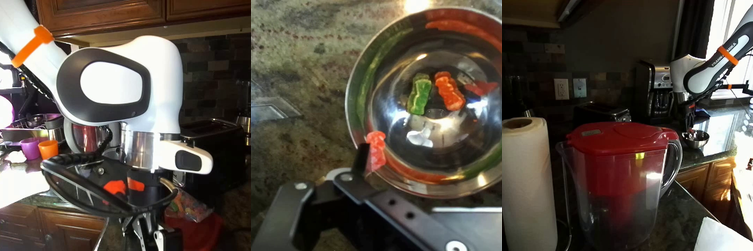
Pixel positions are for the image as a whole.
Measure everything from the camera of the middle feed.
Input: What's the grasp width for the orange-red gummy bear at column 449, row 91?
Output: 1.3cm.
Input: What's the real length of the orange-red gummy bear at column 449, row 91, longest dimension?
Output: 2.9cm.
Input: I'd like the distance from the camera to the orange-red gummy bear at column 449, row 91.
Output: 20.0cm.
Input: How far is the green gummy bear at column 419, row 94 from me, looking through this camera?
Output: 20.3cm.
